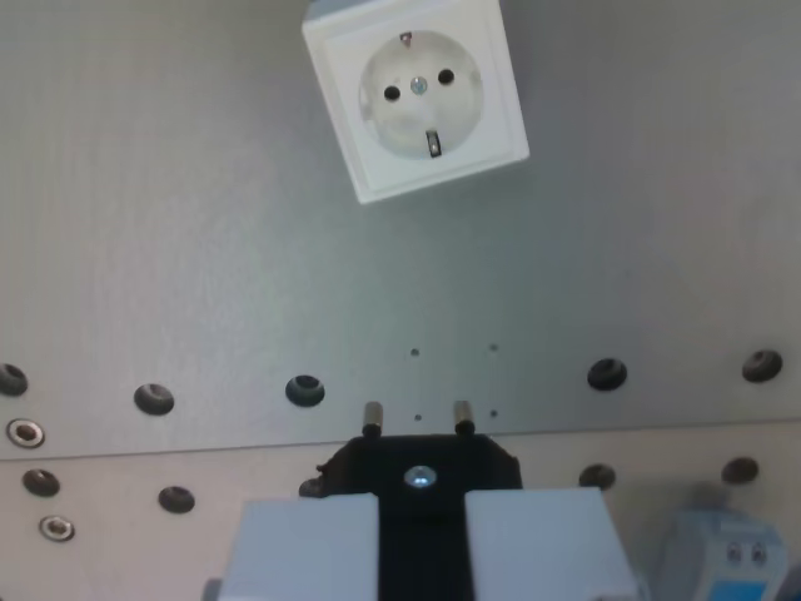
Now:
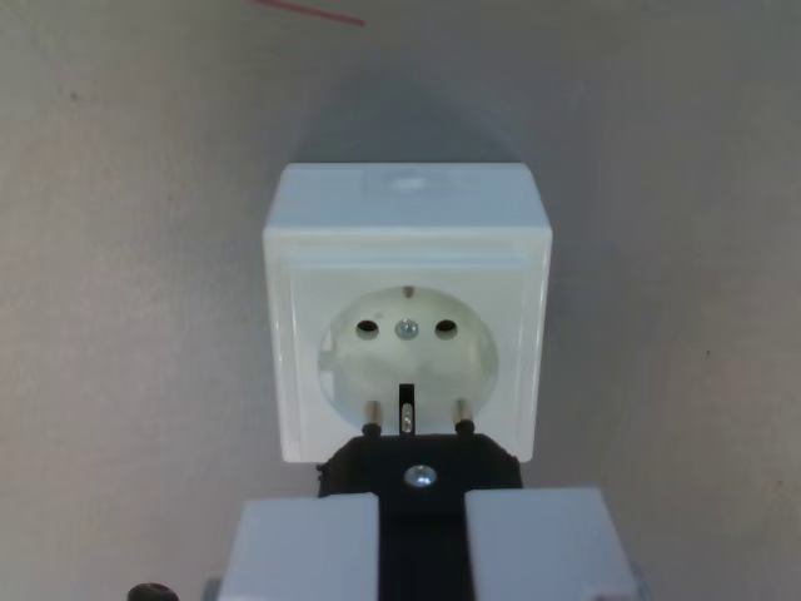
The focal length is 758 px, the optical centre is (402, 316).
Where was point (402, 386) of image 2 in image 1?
[428, 133]
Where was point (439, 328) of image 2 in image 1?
[442, 79]
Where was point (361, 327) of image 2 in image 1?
[388, 94]
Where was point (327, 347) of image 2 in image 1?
[364, 101]
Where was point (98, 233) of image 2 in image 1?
[195, 97]
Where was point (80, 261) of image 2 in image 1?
[188, 122]
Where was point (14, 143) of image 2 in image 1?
[125, 44]
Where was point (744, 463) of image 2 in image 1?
[720, 155]
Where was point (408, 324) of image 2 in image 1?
[419, 81]
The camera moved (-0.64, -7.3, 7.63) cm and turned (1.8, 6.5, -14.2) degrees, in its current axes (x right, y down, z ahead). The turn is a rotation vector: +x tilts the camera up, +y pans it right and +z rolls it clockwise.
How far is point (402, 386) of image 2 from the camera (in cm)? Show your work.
Match in image 1: (428, 133)
Lens distortion: small
With the camera's turn undone = (428, 133) rotated by (-1.8, -6.5, 14.2) degrees = (384, 159)
Shift in y = 159 − 386 = -227 px
Pixels from centre = 159 − 316 = -157 px
Depth = (focal length × move down − pixels from centre × move ahead) / shift = (758 × (-7.3) − (-157) × 7.63) / (-227) = (-5533.4 − (-1197.91)) / (-227) = -4335.49 / (-227) = 19.1 cm
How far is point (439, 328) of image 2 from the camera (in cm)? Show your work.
Match in image 1: (442, 79)
Lens distortion: small
With the camera's turn undone = (442, 79) rotated by (-1.8, -6.5, 14.2) degrees = (410, 112)
Shift in y = 112 − 328 = -216 px
Pixels from centre = 112 − 316 = -204 px
Depth = (focal length × move down − pixels from centre × move ahead) / shift = (758 × (-7.3) − (-204) × 7.63) / (-216) = (-5533.4 − (-1556.52)) / (-216) = -3976.88 / (-216) = 18.4 cm
